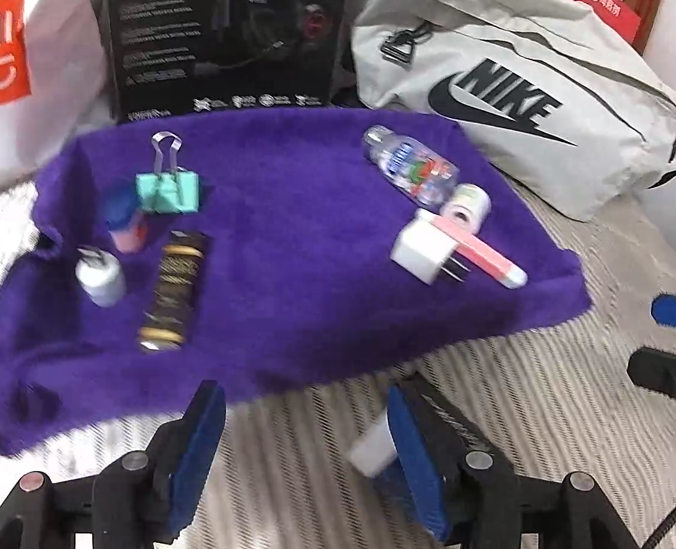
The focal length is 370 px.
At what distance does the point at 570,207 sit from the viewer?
318mm

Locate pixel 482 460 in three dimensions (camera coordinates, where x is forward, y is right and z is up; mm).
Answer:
(73, 34, -42)

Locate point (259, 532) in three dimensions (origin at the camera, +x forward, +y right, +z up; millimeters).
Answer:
(125, -31, -108)

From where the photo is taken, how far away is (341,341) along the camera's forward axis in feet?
0.505

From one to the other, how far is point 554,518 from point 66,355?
0.188 metres

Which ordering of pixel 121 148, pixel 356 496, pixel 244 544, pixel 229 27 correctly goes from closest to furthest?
pixel 244 544 < pixel 356 496 < pixel 121 148 < pixel 229 27

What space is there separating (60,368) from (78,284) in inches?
3.03

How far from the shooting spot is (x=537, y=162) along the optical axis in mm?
303

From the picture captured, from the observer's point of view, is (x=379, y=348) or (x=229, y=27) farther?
(x=229, y=27)

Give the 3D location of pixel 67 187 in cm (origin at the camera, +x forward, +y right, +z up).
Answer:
(19.2, -17.8, 6.1)

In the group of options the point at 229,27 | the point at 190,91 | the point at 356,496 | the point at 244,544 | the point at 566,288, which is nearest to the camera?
the point at 244,544

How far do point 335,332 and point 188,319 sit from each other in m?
0.078

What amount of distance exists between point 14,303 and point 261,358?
0.416 ft

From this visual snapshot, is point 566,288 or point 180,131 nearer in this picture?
point 566,288

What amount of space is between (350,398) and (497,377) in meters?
0.090

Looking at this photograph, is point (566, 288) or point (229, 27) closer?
point (566, 288)

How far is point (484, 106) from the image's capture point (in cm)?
29.5

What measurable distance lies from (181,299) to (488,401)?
0.175m

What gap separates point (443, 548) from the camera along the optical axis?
0.426 ft

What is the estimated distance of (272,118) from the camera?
0.276m

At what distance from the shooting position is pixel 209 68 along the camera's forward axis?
282 millimetres

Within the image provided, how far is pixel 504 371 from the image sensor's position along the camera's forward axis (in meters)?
0.198

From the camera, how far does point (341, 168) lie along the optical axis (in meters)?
0.289
